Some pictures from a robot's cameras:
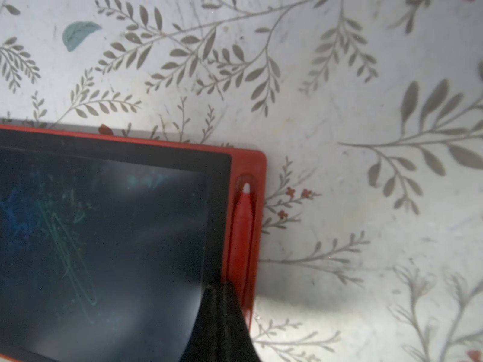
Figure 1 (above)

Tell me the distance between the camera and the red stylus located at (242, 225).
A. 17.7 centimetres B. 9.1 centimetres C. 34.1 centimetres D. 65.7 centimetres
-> B. 9.1 centimetres
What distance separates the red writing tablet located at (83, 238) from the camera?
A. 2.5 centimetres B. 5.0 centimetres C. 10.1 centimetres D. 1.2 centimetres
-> C. 10.1 centimetres
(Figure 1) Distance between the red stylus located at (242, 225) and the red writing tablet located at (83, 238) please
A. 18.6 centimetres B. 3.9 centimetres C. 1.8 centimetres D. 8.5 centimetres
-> D. 8.5 centimetres
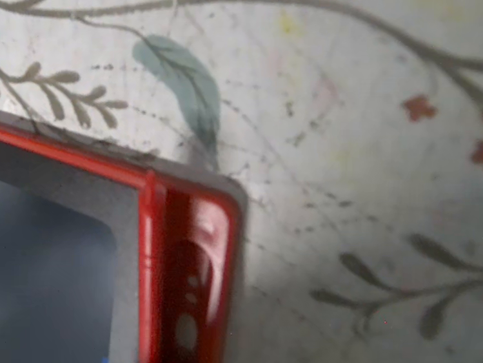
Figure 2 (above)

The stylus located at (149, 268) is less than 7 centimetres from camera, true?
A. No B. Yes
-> A. No
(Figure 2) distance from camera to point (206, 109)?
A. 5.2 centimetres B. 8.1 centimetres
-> B. 8.1 centimetres
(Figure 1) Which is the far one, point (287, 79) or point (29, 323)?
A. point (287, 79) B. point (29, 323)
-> B. point (29, 323)
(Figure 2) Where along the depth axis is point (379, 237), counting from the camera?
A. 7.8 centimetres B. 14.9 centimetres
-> A. 7.8 centimetres
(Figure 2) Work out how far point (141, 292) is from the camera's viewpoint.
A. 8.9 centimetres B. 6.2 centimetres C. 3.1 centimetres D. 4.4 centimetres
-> A. 8.9 centimetres
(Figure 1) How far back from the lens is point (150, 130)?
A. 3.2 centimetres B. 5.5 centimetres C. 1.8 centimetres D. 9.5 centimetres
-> D. 9.5 centimetres
